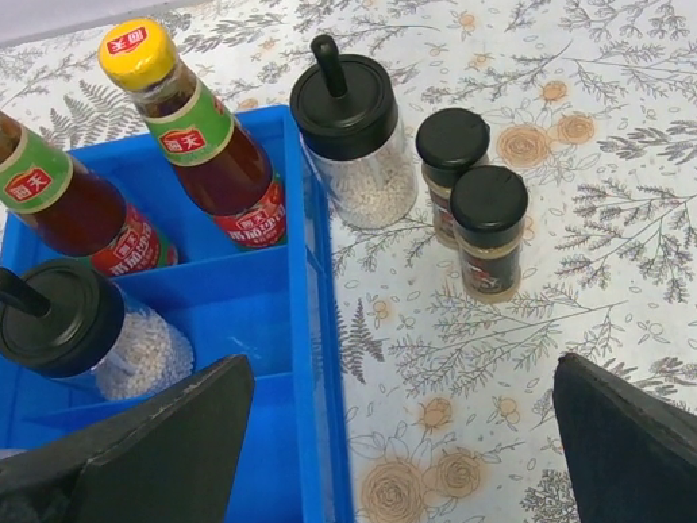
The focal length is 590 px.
Query: I need to know whether the blue tray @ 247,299 is less than 0.4 metres from the hand's fingertips. Write 1 for yes and 0 for no.
Result: 1
Query: Must the jaws be moved left so they line up with the black cap @ 343,103? Write 1 for yes and 0 for no.
Result: 1
Query: Along the tool's pointing axis, how far past the tip is the black cap @ 343,103?
Result: 0.220 metres
